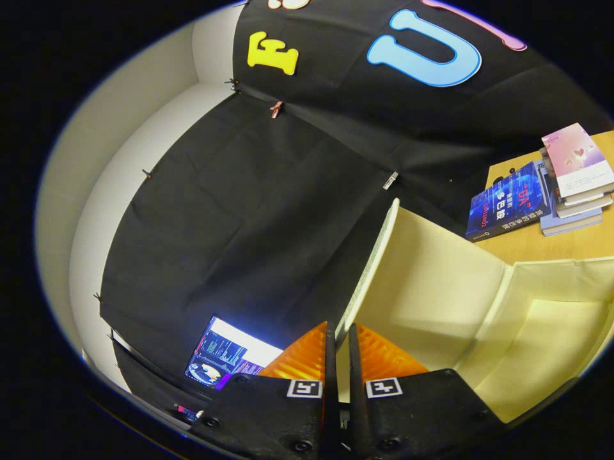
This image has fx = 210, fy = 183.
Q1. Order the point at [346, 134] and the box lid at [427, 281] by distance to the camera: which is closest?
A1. The box lid at [427, 281] is nearer.

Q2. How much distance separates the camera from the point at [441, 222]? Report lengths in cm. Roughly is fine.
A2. Its depth is about 84 centimeters.

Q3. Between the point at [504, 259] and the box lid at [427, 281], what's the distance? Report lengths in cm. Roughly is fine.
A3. roughly 37 centimeters

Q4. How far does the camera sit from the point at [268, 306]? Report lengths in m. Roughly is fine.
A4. I'd say 0.83 meters.

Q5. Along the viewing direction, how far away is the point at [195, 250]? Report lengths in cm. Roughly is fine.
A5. 85 centimeters, roughly.

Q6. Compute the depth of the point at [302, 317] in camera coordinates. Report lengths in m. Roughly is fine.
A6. The camera is 0.83 meters from the point at [302, 317].

